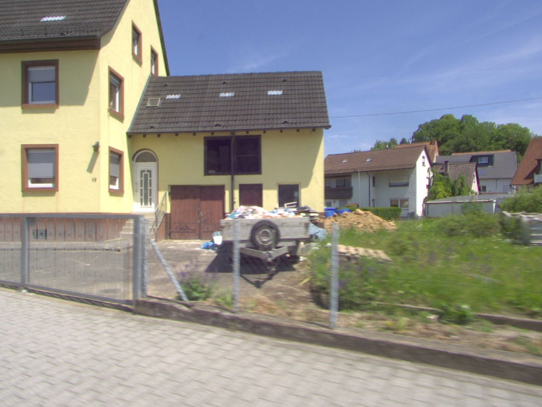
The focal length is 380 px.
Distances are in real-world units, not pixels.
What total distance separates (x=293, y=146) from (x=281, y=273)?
8157 millimetres

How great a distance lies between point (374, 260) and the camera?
556 centimetres

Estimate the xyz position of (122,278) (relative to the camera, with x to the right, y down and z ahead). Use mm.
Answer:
(-3034, 1472, 7457)

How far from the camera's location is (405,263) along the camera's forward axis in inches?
243

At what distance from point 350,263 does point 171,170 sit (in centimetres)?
1120

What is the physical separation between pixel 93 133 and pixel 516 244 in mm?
12592

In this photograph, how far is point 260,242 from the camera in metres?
7.84

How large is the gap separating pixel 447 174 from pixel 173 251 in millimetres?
53828

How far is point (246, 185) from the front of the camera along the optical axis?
1548 cm

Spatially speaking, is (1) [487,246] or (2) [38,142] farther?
(2) [38,142]

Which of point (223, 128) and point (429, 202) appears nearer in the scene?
point (223, 128)

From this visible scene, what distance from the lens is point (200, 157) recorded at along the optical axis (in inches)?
605

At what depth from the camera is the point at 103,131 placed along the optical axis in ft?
41.9

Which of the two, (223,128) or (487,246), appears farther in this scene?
(223,128)

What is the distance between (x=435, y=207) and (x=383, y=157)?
40.4ft

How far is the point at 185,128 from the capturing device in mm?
15012

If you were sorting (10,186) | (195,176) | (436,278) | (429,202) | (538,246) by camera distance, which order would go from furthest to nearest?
(429,202) > (195,176) > (10,186) > (538,246) > (436,278)

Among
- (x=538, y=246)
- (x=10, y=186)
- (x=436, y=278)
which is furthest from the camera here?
(x=10, y=186)

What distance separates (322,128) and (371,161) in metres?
40.0

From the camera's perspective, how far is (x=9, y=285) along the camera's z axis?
21.3ft

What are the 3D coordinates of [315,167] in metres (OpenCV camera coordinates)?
(1.73, -1.37, 15.24)

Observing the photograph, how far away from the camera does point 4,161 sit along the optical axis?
1261 centimetres

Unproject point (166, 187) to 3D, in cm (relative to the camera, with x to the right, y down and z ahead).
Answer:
(-432, -64, 1539)
